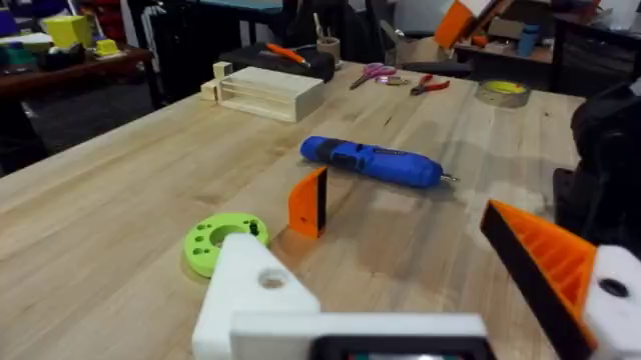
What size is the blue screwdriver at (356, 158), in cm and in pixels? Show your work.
Actual size ≈ 22.8 cm
Opposite edges: (300, 147), (457, 178)
Apparent size = √((457 − 300)² + (178 − 147)²) = 160 px
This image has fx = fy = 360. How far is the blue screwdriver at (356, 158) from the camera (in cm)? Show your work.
Depth = focal length × actual size ÷ apparent size = 360 × 22.8 ÷ 160 = 51.3 cm
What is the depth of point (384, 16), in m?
1.606
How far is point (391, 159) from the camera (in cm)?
49.3
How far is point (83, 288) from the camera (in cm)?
35.6
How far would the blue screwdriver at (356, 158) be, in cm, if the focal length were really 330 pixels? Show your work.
Depth = focal length × actual size ÷ apparent size = 330 × 22.8 ÷ 160 = 47.0 cm
